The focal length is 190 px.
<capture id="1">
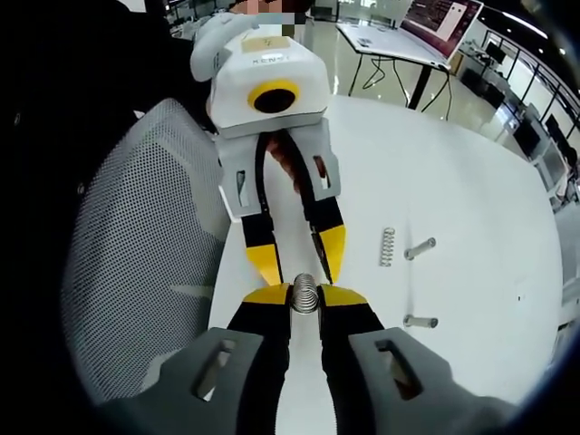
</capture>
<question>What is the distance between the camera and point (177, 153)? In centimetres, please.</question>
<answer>19.3 centimeters</answer>
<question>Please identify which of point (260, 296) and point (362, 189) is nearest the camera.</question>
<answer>point (260, 296)</answer>
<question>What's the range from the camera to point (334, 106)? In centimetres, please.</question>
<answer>40.3 centimeters</answer>
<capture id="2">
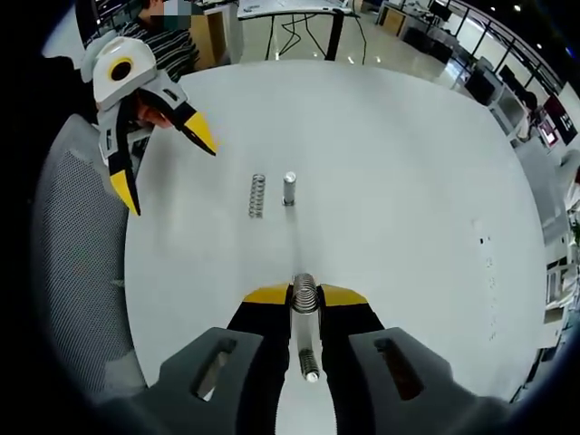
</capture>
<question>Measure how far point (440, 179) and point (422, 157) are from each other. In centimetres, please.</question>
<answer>5.6 centimeters</answer>
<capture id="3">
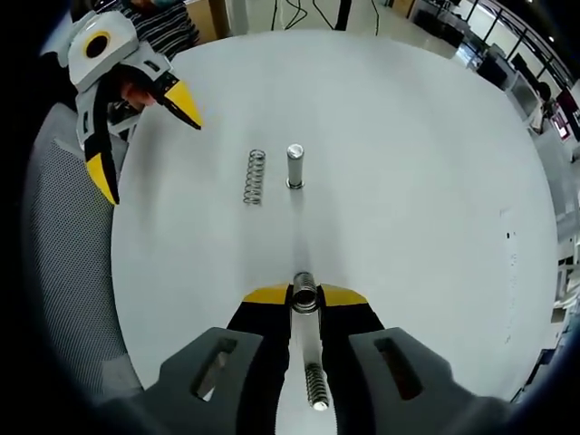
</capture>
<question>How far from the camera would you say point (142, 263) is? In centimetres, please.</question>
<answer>15.3 centimeters</answer>
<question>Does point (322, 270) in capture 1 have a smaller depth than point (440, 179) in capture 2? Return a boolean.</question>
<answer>true</answer>
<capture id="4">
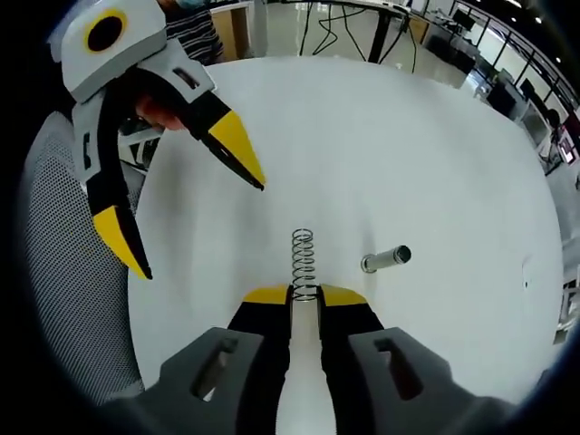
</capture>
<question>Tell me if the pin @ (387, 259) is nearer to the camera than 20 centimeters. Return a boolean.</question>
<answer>true</answer>
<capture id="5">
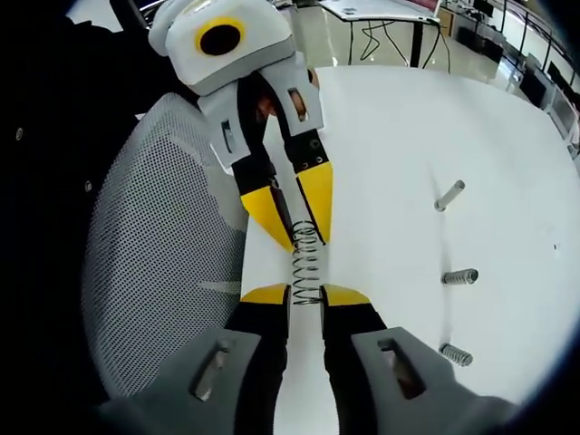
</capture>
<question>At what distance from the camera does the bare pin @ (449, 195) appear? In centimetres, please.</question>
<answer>17.4 centimeters</answer>
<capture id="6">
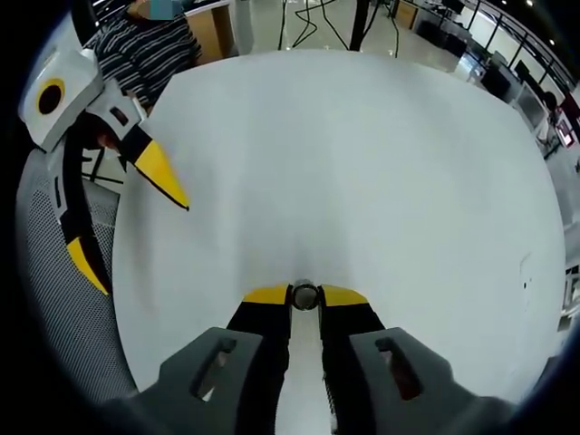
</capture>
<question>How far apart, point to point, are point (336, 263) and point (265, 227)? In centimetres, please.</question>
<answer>6.7 centimeters</answer>
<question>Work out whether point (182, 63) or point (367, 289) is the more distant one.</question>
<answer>point (182, 63)</answer>
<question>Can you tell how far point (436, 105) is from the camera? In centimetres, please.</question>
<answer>23.8 centimeters</answer>
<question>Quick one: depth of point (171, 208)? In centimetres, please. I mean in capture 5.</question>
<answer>18.3 centimeters</answer>
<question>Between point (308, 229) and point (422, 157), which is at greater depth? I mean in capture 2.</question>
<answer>point (422, 157)</answer>
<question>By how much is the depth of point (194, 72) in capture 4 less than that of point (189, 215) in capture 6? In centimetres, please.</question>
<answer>7.6 centimeters</answer>
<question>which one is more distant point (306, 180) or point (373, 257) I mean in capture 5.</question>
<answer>point (373, 257)</answer>
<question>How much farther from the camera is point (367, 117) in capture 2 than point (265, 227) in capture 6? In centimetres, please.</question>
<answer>15.5 centimeters</answer>
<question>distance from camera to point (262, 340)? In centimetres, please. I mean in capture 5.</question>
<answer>6.2 centimeters</answer>
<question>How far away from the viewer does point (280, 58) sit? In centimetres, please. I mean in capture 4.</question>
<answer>30.6 centimeters</answer>
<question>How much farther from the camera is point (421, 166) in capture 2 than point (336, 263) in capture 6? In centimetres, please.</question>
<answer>13.8 centimeters</answer>
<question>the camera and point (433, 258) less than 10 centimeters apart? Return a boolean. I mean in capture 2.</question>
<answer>false</answer>
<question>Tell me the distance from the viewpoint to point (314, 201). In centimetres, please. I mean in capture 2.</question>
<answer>24.1 centimeters</answer>
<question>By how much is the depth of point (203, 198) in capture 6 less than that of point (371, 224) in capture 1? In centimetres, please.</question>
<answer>8.5 centimeters</answer>
